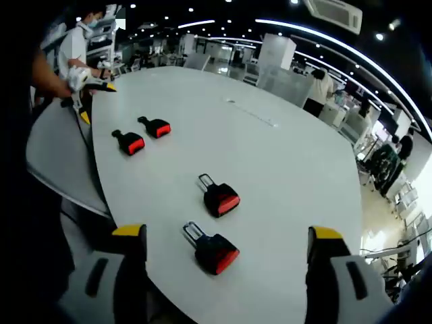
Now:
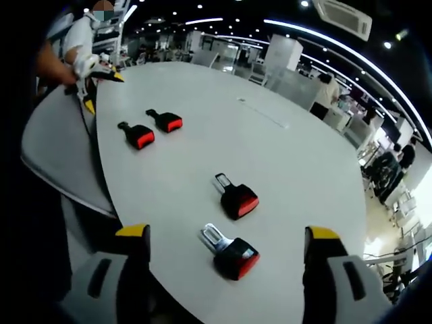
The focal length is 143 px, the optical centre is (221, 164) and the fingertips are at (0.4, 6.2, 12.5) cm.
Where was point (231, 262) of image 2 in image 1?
[211, 257]
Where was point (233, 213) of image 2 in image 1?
[215, 211]
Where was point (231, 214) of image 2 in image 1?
[213, 212]
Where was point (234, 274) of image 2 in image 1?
[214, 269]
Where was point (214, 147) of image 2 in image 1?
[198, 150]
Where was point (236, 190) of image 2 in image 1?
[218, 189]
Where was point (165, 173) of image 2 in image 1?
[154, 178]
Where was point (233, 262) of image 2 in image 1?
[213, 257]
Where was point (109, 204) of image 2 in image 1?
[104, 205]
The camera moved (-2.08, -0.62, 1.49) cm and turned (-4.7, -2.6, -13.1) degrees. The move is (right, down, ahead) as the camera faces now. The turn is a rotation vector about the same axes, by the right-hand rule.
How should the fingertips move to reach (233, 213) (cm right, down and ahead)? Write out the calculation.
Match in image 1: (215, 211)
Lens distortion: too large to triangulate
Estimated depth ~ 21.0 cm
Right of the camera ~ 1.9 cm
Down from the camera ~ 7.5 cm
From the fingertips = (right, down, depth) - fingertips = (1.9, 7.5, 21.0) - (0.4, 6.2, 12.5) = (1.5, 1.3, 8.5) cm
Between the fingers? no
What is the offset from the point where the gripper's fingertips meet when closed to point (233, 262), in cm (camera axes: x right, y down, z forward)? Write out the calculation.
Match in image 1: (213, 257)
Lens distortion: too large to triangulate
Estimated depth ~ 14.8 cm
Right of the camera ~ 1.6 cm
Down from the camera ~ 12.2 cm
From the fingertips = (right, down, depth) - fingertips = (1.6, 12.2, 14.8) - (0.4, 6.2, 12.5) = (1.2, 6.0, 2.3) cm
Between the fingers? no
